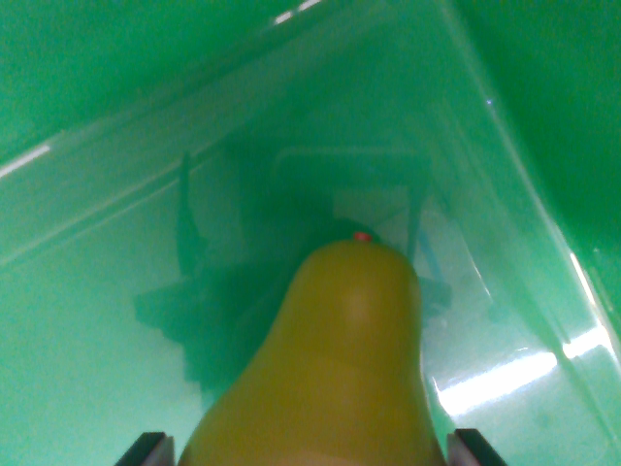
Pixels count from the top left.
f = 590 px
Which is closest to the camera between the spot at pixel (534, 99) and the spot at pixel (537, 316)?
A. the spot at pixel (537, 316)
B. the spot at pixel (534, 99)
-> B
